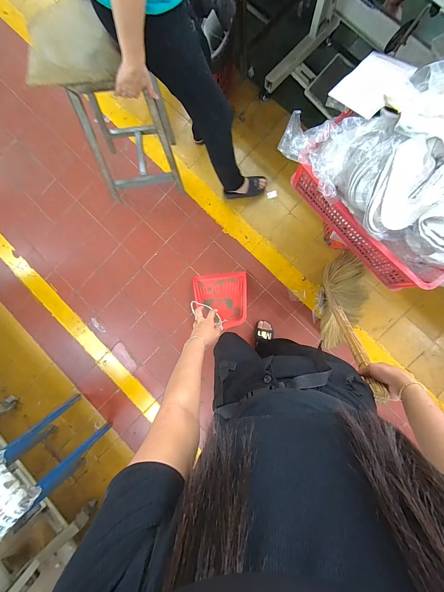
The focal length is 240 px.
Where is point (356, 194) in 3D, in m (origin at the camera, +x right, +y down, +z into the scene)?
(0.387, -0.294, 0.699)

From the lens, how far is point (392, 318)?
1.246m

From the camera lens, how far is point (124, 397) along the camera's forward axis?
1.416m

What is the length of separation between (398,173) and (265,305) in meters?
0.819

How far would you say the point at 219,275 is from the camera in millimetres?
1367

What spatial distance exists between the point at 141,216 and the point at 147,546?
1425 mm

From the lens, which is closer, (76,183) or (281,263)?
(281,263)

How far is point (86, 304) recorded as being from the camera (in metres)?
1.432

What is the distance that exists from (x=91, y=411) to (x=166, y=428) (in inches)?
55.07

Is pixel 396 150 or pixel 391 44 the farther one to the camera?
pixel 391 44

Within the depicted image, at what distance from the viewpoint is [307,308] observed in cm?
129.9

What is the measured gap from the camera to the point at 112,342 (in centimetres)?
142.1

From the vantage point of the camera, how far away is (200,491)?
8.34 inches

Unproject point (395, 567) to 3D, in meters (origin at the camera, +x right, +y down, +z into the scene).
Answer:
(0.100, 0.156, 0.139)

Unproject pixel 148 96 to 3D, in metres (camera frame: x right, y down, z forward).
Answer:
(-0.235, -0.635, 0.772)

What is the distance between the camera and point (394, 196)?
65.8cm

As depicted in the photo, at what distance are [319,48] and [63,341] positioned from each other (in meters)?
2.109

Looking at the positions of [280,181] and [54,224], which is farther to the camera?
[54,224]

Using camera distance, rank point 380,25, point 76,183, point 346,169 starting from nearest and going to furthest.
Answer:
point 346,169 → point 380,25 → point 76,183

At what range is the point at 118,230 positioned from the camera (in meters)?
1.431

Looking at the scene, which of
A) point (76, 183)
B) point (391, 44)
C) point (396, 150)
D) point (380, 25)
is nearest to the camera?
point (396, 150)

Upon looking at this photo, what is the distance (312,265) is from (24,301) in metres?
1.744

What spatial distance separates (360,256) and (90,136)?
3.549ft
